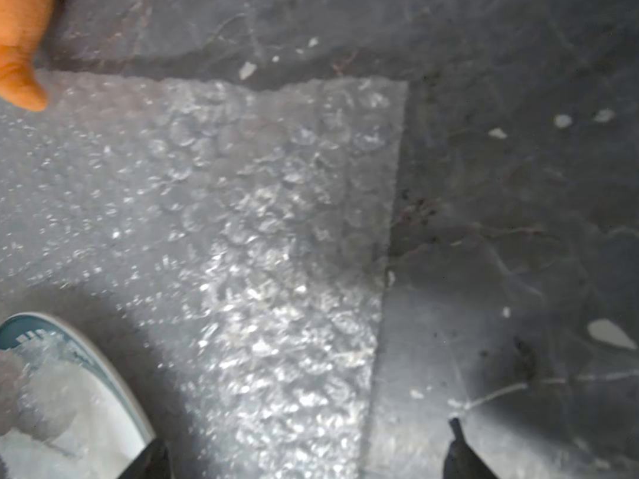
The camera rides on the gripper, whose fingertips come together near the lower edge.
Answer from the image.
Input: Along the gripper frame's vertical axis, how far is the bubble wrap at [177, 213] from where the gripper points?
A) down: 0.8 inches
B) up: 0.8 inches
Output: B)
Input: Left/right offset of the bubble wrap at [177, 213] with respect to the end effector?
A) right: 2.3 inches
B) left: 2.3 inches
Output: B)
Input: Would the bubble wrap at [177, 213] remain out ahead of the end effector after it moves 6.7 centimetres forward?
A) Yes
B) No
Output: A)
